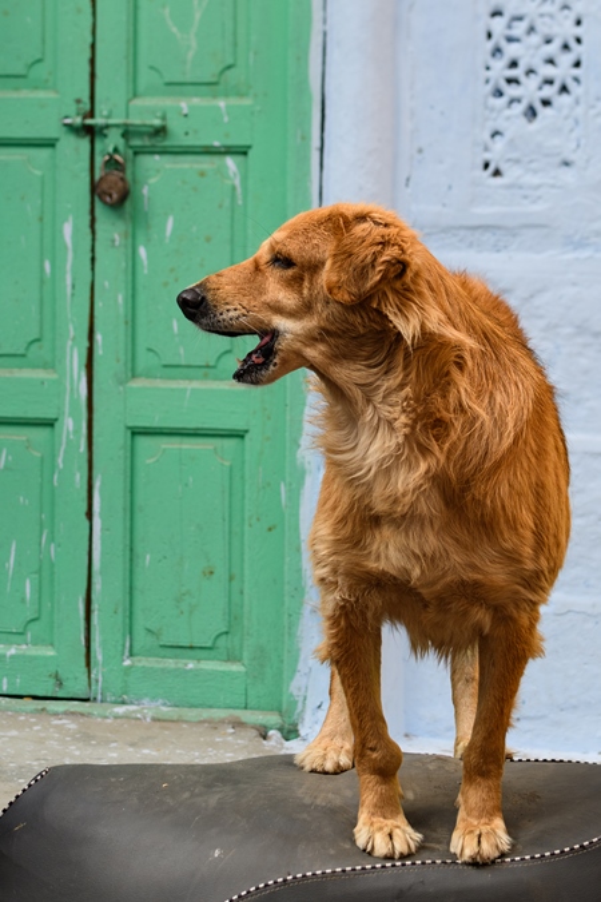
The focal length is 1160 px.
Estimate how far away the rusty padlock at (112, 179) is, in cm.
437.9
